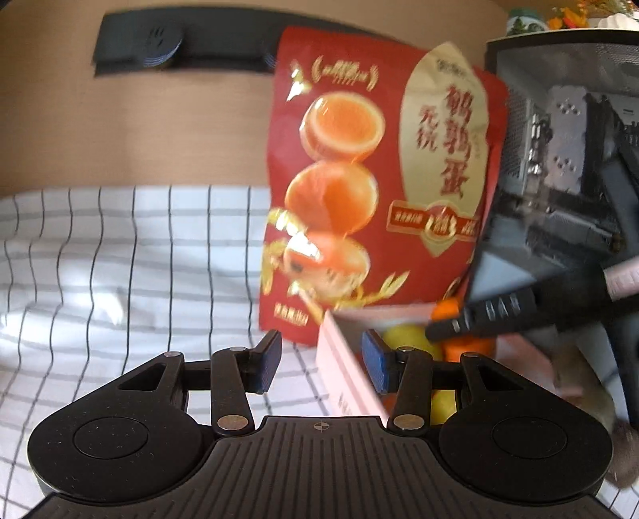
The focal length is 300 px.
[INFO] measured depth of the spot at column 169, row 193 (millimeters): 313
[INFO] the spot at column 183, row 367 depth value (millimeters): 85
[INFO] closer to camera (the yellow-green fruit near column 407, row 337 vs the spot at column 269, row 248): yellow-green fruit near column 407, row 337
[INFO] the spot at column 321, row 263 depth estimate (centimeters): 30.2
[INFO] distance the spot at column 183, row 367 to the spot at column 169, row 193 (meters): 0.288
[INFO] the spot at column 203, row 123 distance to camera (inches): 11.9
